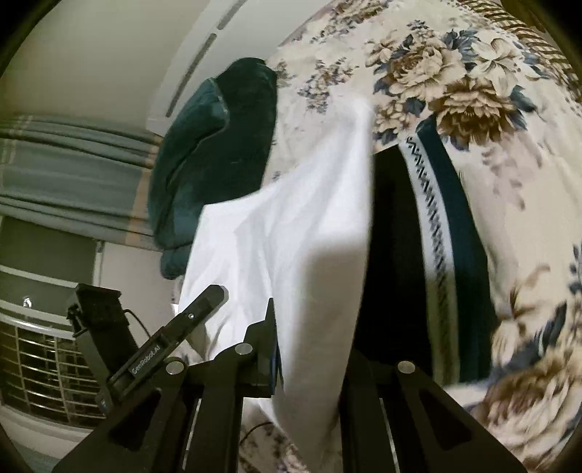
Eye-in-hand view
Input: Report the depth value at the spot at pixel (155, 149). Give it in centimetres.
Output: Roughly 133.3 cm from the viewpoint.
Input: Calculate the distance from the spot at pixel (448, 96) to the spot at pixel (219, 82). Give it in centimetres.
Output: 76.1 cm
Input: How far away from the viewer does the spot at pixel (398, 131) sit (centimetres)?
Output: 29.0 cm from the camera.
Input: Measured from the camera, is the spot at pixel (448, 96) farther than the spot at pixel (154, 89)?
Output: No.
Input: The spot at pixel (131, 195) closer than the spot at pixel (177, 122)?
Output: No.
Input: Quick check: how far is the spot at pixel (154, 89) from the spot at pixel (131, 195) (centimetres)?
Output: roughly 72.5 cm
